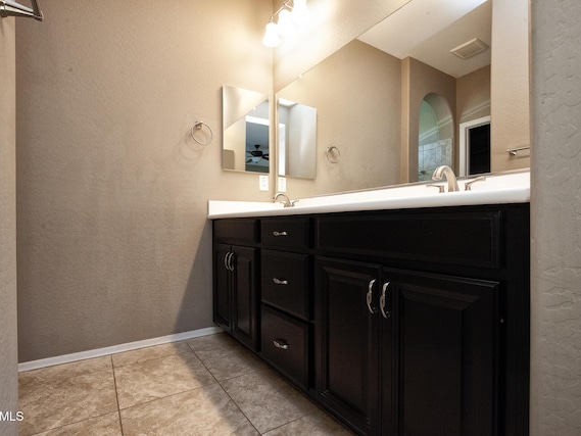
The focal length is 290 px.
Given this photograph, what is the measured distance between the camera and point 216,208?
6.36 feet

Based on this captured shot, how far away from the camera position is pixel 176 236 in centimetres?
182

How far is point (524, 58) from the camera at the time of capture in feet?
3.46

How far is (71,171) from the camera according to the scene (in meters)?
1.52

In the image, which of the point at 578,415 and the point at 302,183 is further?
the point at 302,183

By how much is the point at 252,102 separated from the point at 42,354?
1.95m

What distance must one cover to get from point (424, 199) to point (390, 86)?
1.02 m

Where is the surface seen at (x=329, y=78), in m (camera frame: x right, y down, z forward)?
(0.24, -0.87, 1.84)

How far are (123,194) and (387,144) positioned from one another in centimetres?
149

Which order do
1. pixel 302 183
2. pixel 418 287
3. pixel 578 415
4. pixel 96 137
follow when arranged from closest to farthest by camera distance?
pixel 578 415
pixel 418 287
pixel 96 137
pixel 302 183

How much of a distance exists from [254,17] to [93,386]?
245 centimetres

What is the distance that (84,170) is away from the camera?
1550 mm

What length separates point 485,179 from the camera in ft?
3.76

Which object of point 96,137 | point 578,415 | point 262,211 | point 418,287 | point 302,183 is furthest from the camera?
point 302,183

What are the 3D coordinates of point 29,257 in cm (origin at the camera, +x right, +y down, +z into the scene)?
(-132, 20, 141)

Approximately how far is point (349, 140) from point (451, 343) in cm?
128

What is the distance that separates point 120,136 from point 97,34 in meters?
0.56

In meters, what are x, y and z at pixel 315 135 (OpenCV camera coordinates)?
(0.16, -0.55, 1.95)

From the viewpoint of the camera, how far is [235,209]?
2013 mm

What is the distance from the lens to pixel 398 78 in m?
1.48

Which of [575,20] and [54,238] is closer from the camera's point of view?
[575,20]

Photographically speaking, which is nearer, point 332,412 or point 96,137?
point 332,412

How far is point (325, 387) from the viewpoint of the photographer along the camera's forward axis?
102 centimetres
